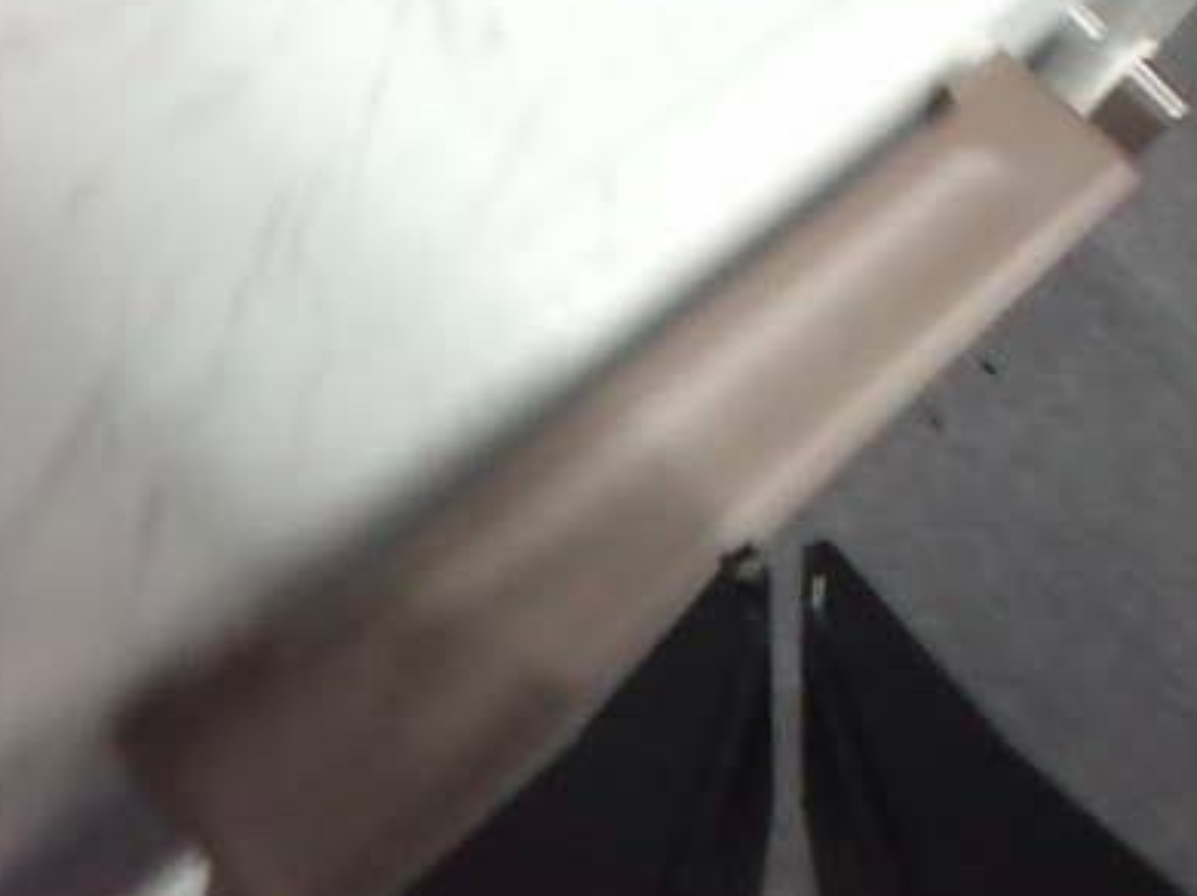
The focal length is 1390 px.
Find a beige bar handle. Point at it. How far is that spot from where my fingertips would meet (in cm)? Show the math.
Where the fingertips would meet: at (799, 587), depth: about 12.3 cm
Beige bar handle: at (329, 750), depth: about 12.8 cm
Ahead = object depth - fingertip depth = 12.8 - 12.3 = 0.5 cm
Right of the fingertips: about -4.3 cm
Down from the fingertips: about 1.6 cm
Straight-line distance = sqrt(ahead^2 + right^2 + down^2) = sqrt(0.5^2 + (-4.3)^2 + 1.6^2) = 4.6 cm
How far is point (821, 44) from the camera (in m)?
0.168
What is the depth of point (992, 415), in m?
0.386
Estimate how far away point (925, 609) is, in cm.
35.5
